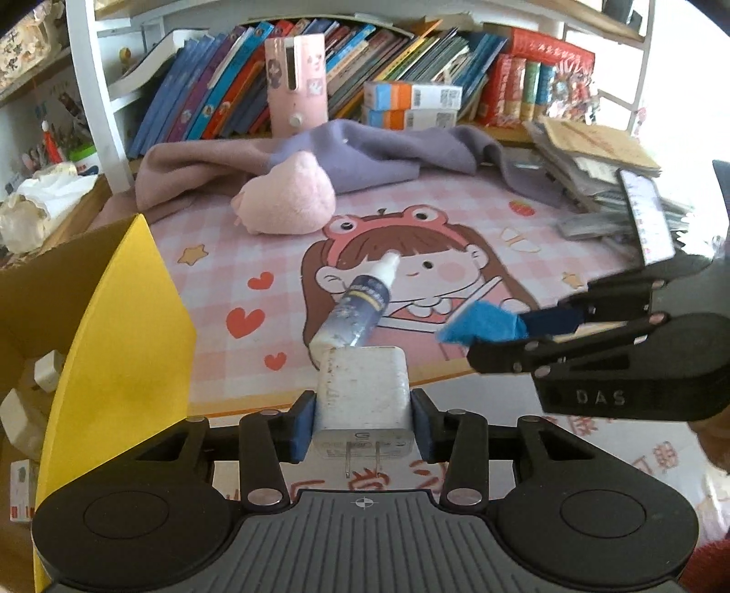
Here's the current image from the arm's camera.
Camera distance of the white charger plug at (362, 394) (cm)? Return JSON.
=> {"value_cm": 13.7}
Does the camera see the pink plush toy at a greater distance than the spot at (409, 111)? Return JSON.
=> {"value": false}
